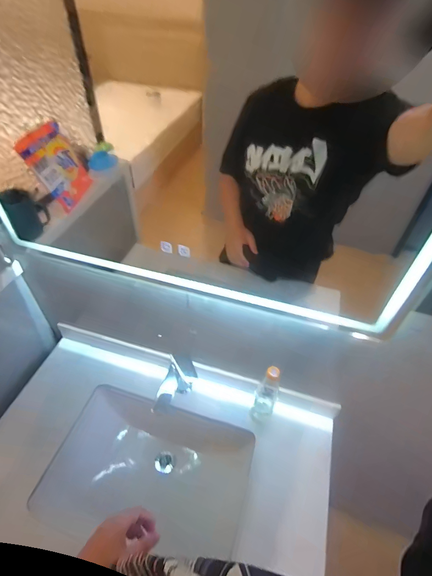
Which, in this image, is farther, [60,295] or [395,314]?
[60,295]

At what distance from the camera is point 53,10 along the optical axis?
78.0 centimetres

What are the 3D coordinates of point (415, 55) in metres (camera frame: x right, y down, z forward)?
(0.534, -0.624, 0.866)

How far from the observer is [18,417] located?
76.8 cm

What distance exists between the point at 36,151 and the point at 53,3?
0.344m

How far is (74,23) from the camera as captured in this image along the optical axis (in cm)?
85.3

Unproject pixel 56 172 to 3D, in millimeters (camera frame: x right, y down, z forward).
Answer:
(-434, -315, 880)

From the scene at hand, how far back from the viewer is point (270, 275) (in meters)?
1.152

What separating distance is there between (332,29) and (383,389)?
38.63 inches

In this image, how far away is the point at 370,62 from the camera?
927mm

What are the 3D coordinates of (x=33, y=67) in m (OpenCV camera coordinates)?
(-0.445, -0.539, 0.788)

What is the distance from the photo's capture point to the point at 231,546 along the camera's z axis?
63.5 cm

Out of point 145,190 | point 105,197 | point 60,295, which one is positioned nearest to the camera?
point 60,295

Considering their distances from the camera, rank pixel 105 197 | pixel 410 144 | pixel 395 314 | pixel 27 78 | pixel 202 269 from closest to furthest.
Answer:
1. pixel 395 314
2. pixel 410 144
3. pixel 27 78
4. pixel 105 197
5. pixel 202 269

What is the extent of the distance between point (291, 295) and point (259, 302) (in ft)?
1.588

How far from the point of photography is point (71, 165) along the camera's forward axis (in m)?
0.954

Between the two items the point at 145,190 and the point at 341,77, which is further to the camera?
the point at 145,190

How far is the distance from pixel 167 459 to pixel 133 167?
7.176 ft

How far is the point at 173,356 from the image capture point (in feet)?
2.496

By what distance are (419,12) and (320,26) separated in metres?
0.249

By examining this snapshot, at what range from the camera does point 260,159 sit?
86.5 centimetres

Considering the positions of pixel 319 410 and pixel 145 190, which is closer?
pixel 319 410

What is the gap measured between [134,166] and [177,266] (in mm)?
1587
